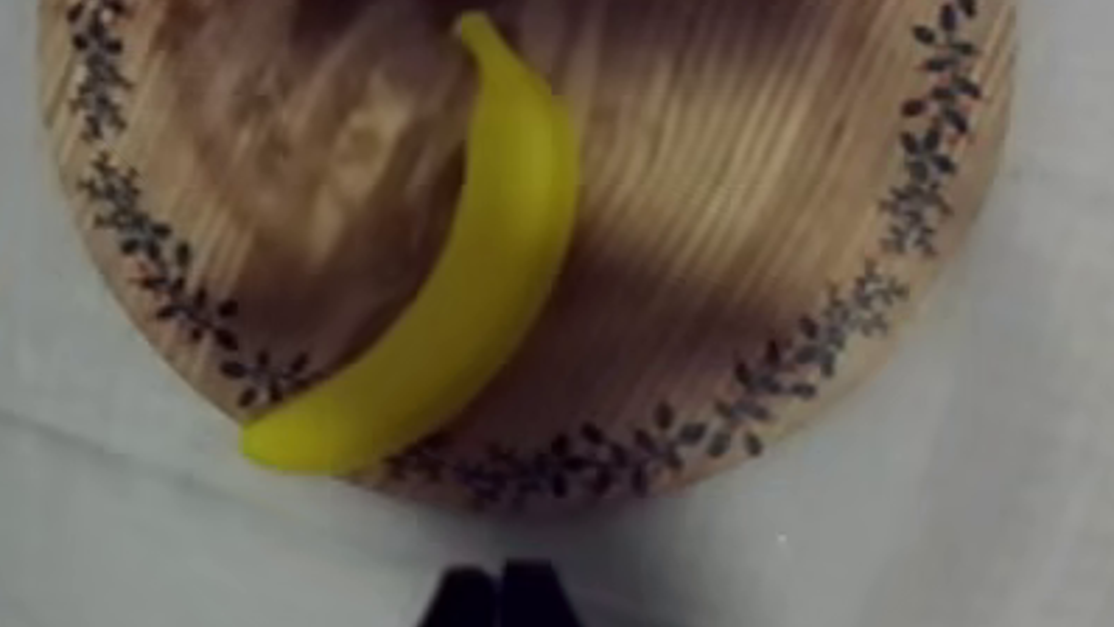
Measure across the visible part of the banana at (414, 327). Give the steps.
Real size ~ 12.8 cm
Opposite edges: (338, 475), (542, 82)
Size in pixels = sqrt((542 - 338)**2 + (475 - 82)**2) = 443 px
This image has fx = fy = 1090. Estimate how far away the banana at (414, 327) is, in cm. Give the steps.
Distance = focal length * real size / size in pixels = 1090 * 12.8 / 443 = 31.5 cm
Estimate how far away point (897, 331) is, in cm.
31.1
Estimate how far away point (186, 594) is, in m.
0.361
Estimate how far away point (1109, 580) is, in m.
0.333
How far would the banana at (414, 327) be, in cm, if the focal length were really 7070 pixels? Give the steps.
Distance = focal length * real size / size in pixels = 7070 * 12.8 / 443 = 204.3 cm
